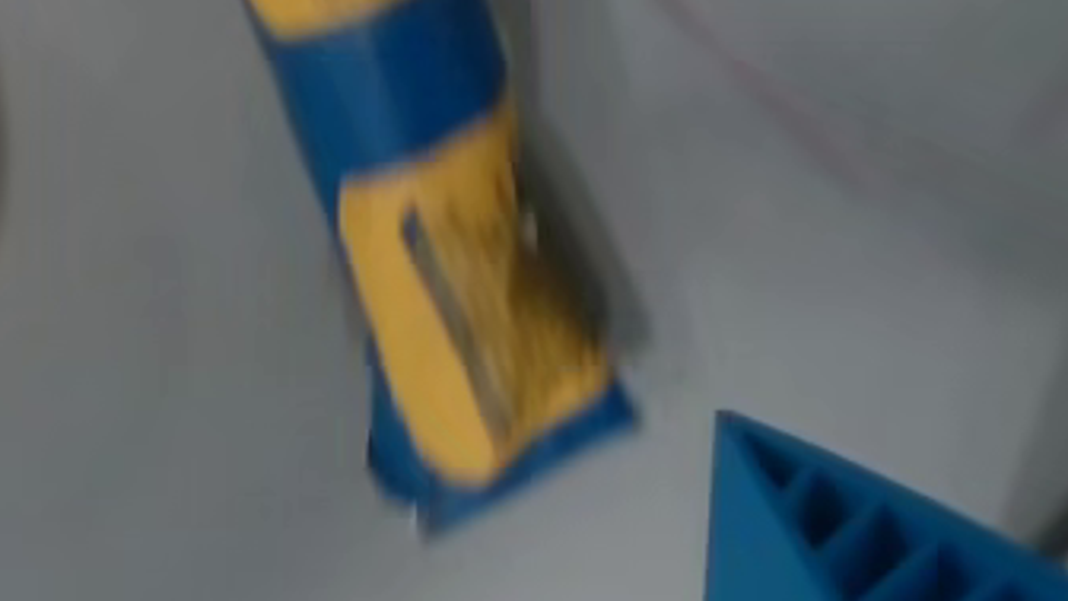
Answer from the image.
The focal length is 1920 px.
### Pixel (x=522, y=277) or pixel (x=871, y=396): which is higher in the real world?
pixel (x=522, y=277)

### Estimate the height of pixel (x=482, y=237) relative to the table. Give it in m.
0.03 metres

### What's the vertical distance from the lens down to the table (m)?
0.29 metres

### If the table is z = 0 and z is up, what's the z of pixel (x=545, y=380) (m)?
0.03 metres

